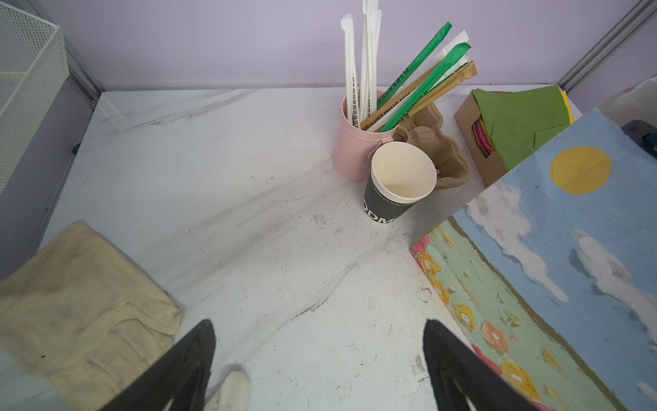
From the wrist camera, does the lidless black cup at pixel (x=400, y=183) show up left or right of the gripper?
right
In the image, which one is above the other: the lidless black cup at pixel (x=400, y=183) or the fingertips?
the lidless black cup at pixel (x=400, y=183)
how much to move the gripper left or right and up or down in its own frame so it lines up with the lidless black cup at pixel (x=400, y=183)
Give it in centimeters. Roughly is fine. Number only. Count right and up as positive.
13, -6
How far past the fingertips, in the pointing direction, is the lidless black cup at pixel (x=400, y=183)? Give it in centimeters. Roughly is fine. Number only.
29
